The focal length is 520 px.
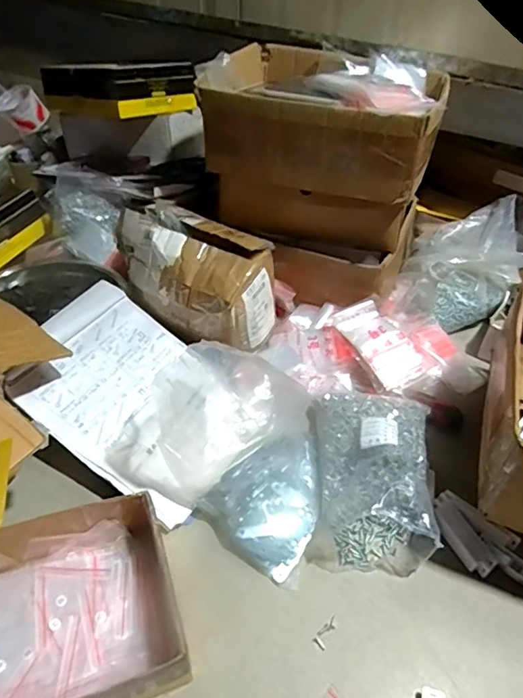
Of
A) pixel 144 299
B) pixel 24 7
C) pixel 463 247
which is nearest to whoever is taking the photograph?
pixel 144 299

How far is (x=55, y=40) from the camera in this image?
3.831ft

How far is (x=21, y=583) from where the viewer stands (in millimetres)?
538

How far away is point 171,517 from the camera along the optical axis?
1.985 ft

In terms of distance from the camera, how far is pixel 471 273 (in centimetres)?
84.8

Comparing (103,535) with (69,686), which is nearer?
(69,686)

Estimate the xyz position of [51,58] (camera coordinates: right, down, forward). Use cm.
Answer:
(-48.0, -66.2, 119.1)

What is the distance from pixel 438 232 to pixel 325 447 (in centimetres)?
44.5

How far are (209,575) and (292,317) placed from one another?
41.8cm

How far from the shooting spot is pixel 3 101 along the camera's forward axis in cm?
116.0

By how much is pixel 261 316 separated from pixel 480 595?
0.443m

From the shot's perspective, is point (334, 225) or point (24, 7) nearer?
point (334, 225)

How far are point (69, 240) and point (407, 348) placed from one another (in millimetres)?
565

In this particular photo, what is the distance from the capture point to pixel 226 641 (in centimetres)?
52.4

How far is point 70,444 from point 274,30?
746 mm

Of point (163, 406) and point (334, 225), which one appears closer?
point (163, 406)

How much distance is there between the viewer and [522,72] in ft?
2.479

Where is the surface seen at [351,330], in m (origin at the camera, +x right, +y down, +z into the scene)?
(0.136, -0.028, 0.785)

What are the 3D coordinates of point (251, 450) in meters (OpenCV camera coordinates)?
(-0.012, 0.121, 0.626)

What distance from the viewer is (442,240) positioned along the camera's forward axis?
0.866 m

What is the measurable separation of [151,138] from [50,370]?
1.571ft

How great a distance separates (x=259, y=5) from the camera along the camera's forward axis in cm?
86.9

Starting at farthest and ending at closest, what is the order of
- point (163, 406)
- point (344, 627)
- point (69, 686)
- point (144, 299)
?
point (144, 299)
point (163, 406)
point (344, 627)
point (69, 686)
